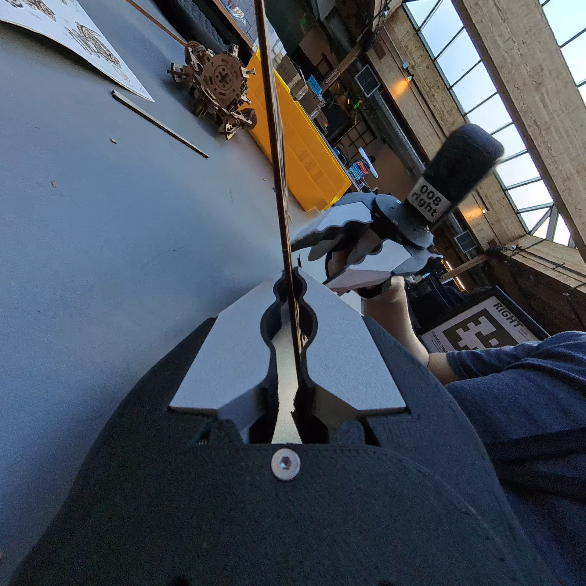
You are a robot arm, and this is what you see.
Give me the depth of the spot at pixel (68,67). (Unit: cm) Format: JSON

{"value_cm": 18.1}

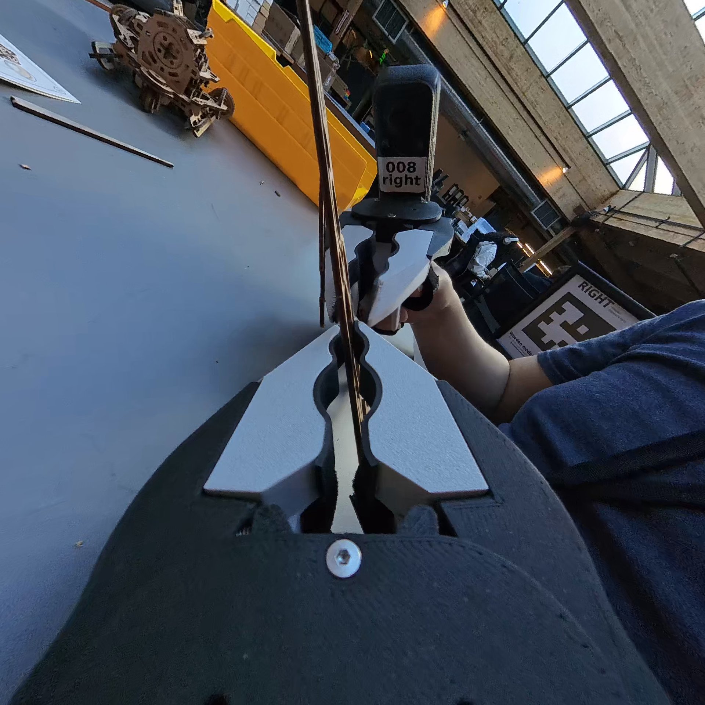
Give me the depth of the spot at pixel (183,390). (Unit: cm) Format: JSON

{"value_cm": 14.9}

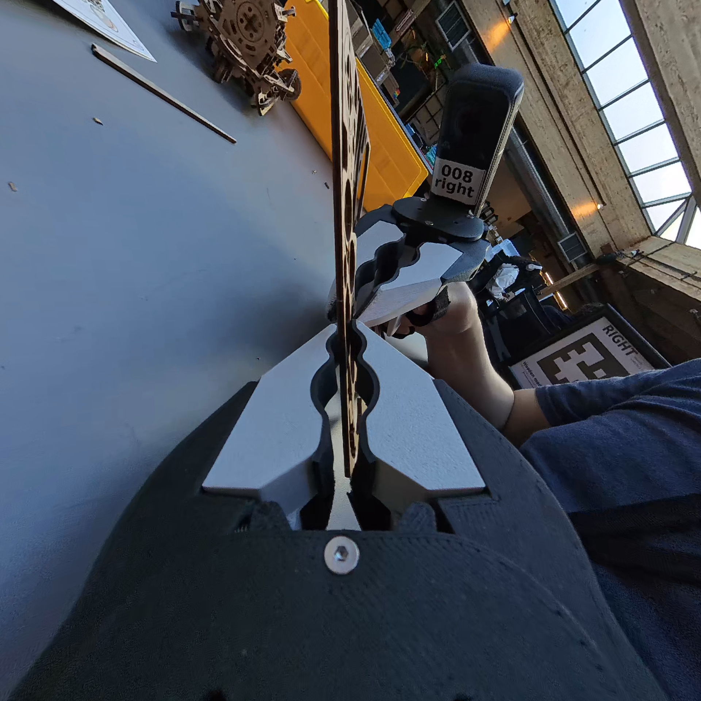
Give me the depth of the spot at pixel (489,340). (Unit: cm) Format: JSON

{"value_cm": 257.1}

